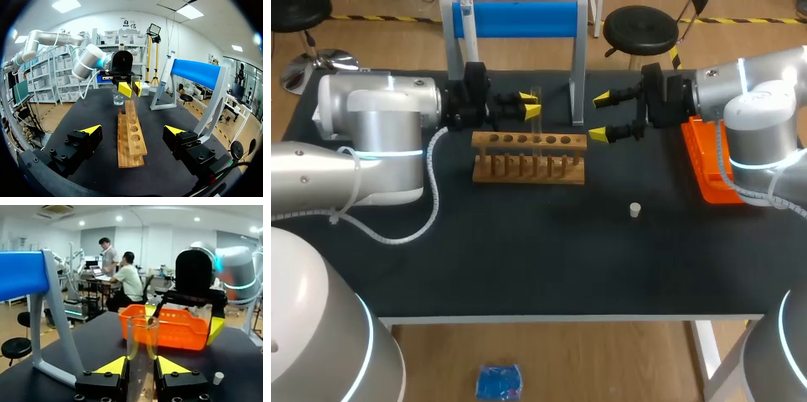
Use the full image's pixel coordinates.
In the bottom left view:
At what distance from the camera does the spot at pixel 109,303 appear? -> 2.49 m
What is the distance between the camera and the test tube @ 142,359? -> 0.09 m
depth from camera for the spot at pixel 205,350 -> 0.44 m
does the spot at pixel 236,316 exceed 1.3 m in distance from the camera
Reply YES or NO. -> YES
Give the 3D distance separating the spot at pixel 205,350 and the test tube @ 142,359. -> 0.43 m
